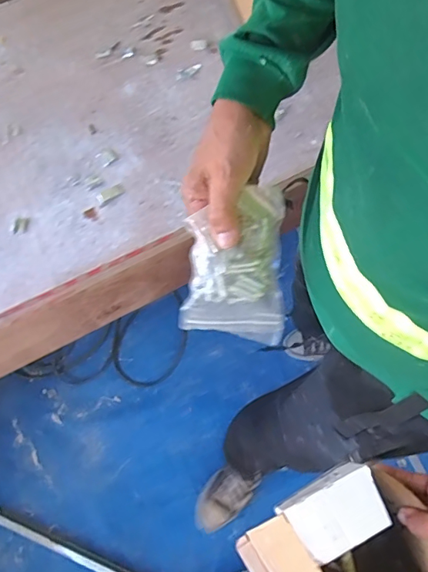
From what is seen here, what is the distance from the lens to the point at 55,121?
0.82 meters

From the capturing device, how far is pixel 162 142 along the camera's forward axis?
0.80 meters

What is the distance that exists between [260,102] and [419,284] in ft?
0.74

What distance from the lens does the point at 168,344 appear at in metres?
1.40

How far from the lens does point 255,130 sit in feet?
1.37

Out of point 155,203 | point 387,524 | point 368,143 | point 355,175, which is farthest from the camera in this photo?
point 155,203

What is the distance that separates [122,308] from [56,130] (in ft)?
1.12

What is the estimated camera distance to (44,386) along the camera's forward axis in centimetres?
137.5

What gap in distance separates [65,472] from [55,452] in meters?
0.06

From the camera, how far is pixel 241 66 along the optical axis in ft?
1.35

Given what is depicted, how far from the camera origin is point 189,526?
1241 millimetres

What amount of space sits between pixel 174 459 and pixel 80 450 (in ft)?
0.84

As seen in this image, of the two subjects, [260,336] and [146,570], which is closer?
[260,336]

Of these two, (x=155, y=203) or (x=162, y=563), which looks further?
(x=162, y=563)

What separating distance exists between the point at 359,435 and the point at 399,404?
112 mm

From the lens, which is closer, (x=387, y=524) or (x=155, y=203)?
(x=387, y=524)

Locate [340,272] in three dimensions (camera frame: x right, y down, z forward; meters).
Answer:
(0.103, -0.012, 0.375)

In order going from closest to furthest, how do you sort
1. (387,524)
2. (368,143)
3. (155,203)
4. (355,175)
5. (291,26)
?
(368,143)
(355,175)
(291,26)
(387,524)
(155,203)

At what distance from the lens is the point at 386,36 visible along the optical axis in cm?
23.5

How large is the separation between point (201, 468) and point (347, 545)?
88.1 cm

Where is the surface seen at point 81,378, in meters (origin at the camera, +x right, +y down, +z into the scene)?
(-0.375, 0.259, 1.377)

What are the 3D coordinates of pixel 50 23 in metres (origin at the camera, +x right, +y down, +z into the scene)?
(-0.314, -0.507, 0.892)

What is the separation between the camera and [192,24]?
34.46 inches
